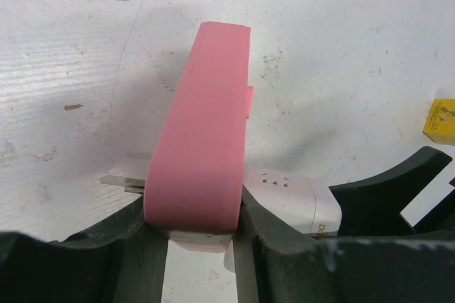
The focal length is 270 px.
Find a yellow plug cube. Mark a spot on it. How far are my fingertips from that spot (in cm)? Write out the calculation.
Where the fingertips would meet: at (201, 186), depth ≈ 14.9 cm
Yellow plug cube: at (453, 120), depth ≈ 41.8 cm
Forward = object depth − fingertip depth = 41.8 − 14.9 = 26.9 cm
Right of the fingertips ≈ 38.1 cm
Down from the fingertips ≈ -7.1 cm
Straight-line distance = √(forward² + right² + down²) = √(26.9² + 38.1² + (-7.1)²) = 47.2 cm
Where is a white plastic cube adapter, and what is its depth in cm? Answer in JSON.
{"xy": [296, 197], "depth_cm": 15.6}
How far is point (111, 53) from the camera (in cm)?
21.1
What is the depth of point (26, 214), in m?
0.201
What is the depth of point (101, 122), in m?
0.216
